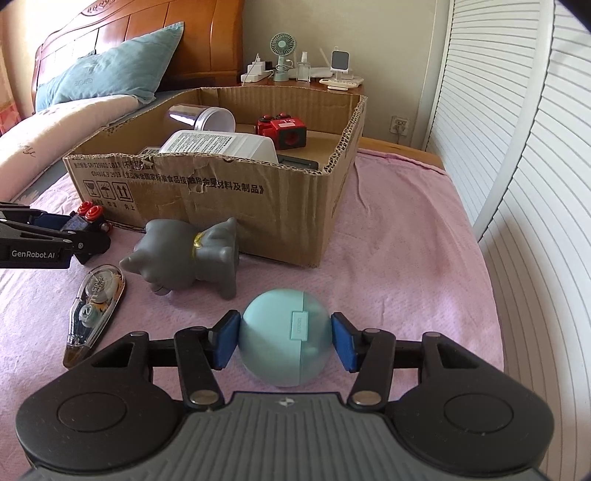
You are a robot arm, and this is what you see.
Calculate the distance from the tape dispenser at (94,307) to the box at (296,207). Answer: 15.4 centimetres
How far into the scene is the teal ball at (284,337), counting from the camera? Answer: 11.4 centimetres
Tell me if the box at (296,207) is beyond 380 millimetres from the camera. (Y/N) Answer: N
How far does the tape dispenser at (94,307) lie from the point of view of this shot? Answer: 15.7 centimetres
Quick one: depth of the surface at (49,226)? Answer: 18.9 centimetres
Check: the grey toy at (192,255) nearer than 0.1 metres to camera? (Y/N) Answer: N
